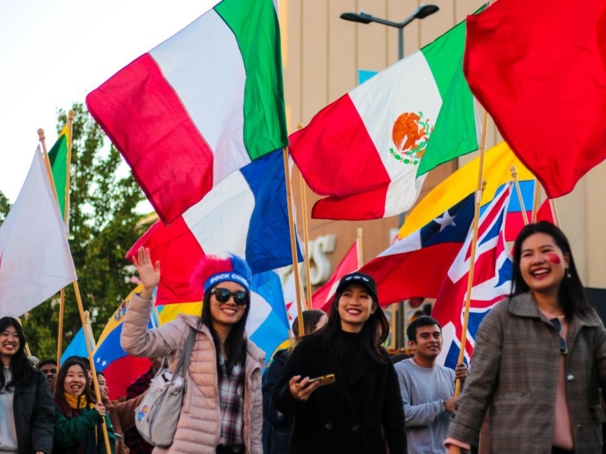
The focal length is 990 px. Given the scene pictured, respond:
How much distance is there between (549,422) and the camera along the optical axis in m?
4.16

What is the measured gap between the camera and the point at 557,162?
6.18m

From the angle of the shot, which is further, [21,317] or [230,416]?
[21,317]

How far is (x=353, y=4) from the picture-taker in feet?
86.5

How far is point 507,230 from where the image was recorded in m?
9.42

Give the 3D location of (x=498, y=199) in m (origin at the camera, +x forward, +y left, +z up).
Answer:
(9.02, -1.78, 0.26)

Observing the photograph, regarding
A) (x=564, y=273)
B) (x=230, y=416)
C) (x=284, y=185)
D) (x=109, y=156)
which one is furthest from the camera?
(x=109, y=156)

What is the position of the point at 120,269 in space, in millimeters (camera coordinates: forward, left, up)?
(20953, 3860, -892)

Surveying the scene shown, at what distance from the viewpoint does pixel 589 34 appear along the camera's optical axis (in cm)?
640

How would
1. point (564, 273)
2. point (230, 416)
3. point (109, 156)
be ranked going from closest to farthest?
point (564, 273)
point (230, 416)
point (109, 156)

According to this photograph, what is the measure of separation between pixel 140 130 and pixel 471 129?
2.79 m

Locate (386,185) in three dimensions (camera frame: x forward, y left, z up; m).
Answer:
(8.39, -0.71, 0.35)

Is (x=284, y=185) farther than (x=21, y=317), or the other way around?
(x=21, y=317)

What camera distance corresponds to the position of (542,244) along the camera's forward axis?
4.52 m

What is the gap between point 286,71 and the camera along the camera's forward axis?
29.7 meters

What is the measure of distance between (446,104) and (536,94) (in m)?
2.07

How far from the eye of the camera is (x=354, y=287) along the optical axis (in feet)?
18.6

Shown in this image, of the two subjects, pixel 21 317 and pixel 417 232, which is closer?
pixel 417 232

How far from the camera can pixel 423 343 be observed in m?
7.32

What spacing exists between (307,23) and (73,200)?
35.4ft

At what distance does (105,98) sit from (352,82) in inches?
779

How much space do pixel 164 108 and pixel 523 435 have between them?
14.1ft

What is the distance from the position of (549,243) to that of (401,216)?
13664 mm
